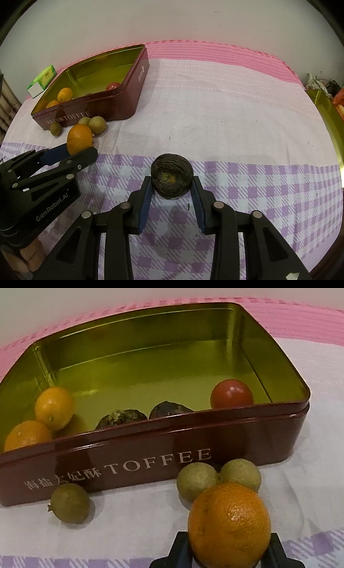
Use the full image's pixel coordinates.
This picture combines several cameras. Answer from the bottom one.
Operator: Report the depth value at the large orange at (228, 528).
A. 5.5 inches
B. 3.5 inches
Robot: B. 3.5 inches
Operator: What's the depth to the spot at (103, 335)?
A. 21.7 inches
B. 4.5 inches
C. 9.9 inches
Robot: C. 9.9 inches
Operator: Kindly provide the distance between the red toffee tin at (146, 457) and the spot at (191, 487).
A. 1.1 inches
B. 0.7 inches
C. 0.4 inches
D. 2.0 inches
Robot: A. 1.1 inches
